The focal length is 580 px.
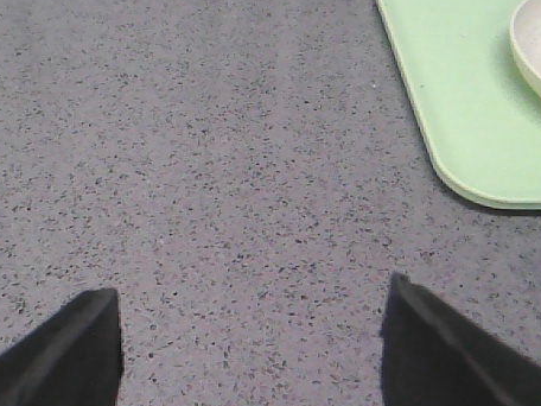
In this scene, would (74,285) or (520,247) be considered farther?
(520,247)

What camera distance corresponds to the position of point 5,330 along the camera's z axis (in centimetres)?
25.7

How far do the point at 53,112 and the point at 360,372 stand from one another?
24.3 centimetres

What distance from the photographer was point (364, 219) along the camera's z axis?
12.31 inches

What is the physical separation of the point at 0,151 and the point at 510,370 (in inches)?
12.63

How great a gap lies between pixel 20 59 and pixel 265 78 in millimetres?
171

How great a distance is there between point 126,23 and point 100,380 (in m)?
0.39

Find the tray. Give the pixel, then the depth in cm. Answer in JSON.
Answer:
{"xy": [464, 86], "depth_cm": 39.9}

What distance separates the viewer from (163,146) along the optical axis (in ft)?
1.13

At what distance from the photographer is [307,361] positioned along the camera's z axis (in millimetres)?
254

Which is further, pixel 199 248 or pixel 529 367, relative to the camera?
pixel 199 248

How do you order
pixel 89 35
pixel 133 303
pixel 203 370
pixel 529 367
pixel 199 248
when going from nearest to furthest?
pixel 529 367 < pixel 203 370 < pixel 133 303 < pixel 199 248 < pixel 89 35

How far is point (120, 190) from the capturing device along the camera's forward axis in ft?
1.04

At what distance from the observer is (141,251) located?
0.29m

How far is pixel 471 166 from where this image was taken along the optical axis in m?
0.34

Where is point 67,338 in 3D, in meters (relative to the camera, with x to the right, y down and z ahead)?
(-0.032, 0.021, 0.091)

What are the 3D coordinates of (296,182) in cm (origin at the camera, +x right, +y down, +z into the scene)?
(1.4, -1.2, 32.9)

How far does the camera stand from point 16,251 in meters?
0.29
